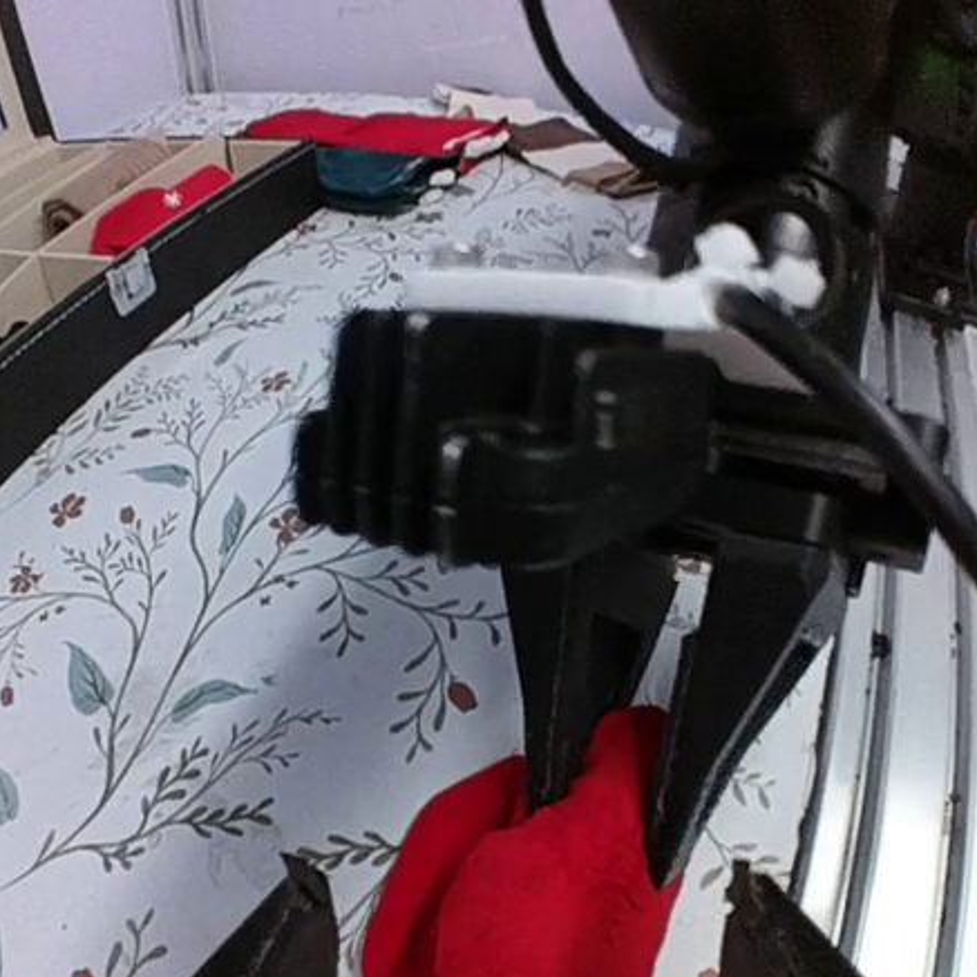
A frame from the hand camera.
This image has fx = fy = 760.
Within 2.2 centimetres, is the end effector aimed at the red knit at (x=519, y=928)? Nope
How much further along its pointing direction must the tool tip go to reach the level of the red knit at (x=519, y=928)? Around 2.0 centimetres
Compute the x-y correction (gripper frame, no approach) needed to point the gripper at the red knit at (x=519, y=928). Left by 0.1 centimetres / down by 3.3 centimetres
